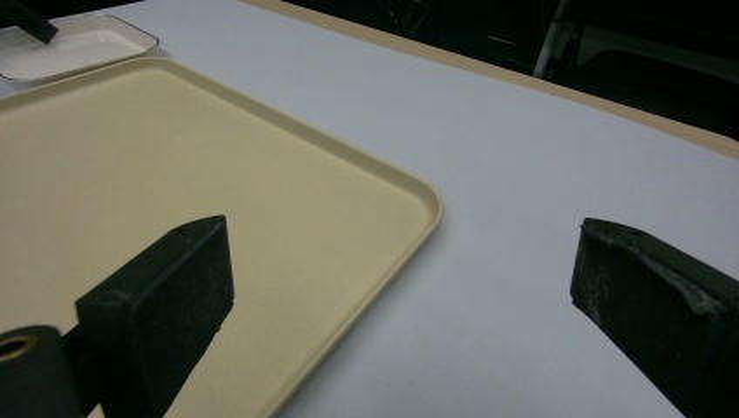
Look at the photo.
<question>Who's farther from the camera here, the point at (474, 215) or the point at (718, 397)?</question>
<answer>The point at (474, 215)</answer>
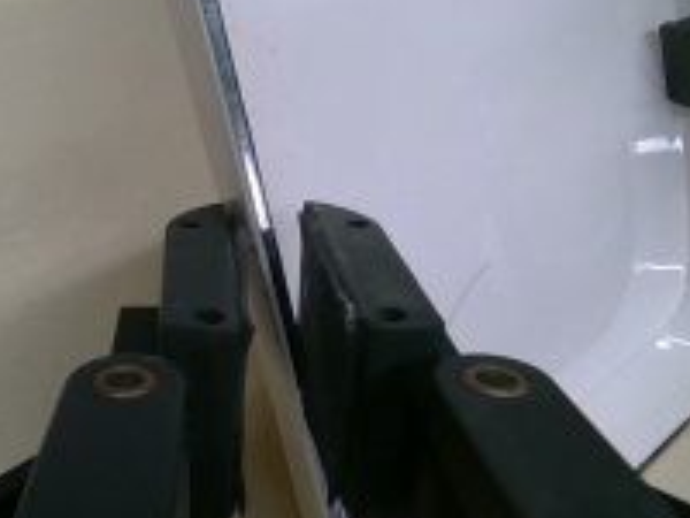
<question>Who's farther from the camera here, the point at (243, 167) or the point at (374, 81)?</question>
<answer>The point at (374, 81)</answer>
